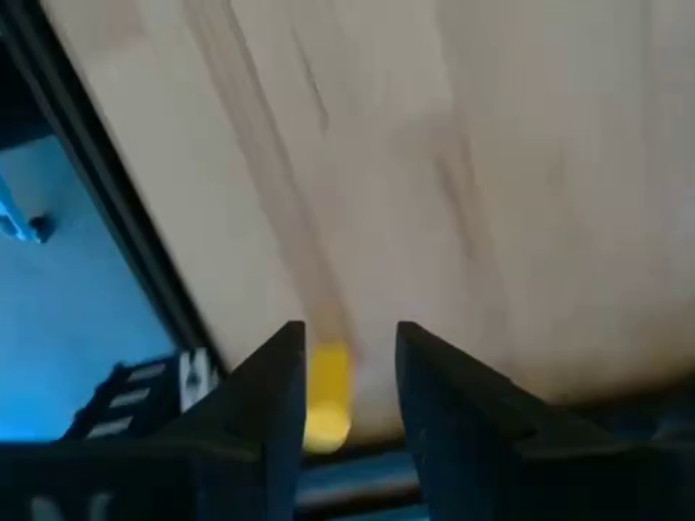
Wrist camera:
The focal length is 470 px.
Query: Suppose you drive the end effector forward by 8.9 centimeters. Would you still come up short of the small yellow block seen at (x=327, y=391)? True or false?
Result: true
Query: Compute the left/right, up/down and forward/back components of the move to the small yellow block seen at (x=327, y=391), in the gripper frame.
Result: left by 0.1 centimeters, down by 11.3 centimeters and forward by 13.8 centimeters
